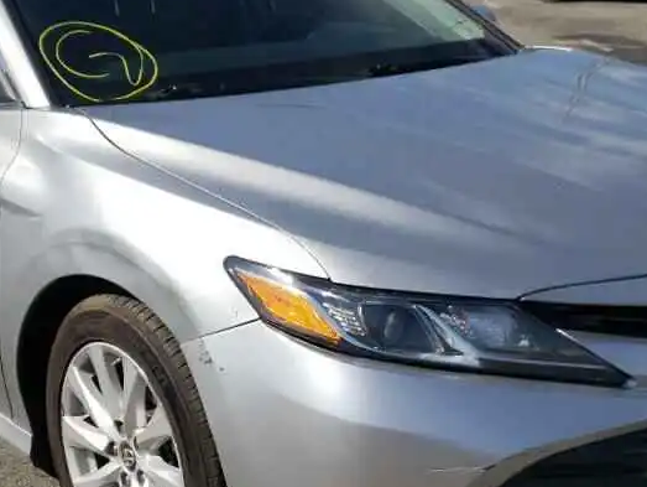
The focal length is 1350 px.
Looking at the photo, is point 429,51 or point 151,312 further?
point 429,51

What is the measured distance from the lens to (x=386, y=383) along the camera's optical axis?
7.77ft

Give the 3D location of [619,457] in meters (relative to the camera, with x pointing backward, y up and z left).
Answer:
(-2.38, -0.38, -0.52)

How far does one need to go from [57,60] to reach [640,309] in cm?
157

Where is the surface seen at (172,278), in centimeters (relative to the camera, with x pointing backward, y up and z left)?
(-263, -7, 30)

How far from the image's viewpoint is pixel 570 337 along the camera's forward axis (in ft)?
7.89

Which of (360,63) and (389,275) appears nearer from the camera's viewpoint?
(389,275)

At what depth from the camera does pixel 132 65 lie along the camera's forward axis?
130 inches

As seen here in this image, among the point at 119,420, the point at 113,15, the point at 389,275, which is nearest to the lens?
the point at 389,275

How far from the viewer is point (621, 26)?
548 inches

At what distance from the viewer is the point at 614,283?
245 cm

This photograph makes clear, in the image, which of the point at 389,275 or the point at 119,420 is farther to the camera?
the point at 119,420

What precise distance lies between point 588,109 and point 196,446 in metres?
1.36

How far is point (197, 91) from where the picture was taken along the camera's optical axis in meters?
3.26

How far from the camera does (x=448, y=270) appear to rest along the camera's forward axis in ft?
8.02

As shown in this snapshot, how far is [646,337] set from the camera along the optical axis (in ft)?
7.99

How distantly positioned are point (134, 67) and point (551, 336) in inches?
54.8

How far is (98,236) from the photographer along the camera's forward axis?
280 cm

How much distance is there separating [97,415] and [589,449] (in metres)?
1.12

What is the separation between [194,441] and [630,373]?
0.84 m

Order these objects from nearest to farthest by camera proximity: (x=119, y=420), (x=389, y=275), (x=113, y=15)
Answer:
(x=389, y=275), (x=119, y=420), (x=113, y=15)

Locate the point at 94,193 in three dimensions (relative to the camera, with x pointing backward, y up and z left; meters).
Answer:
(-2.85, 0.11, 0.49)

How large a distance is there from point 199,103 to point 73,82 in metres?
0.31
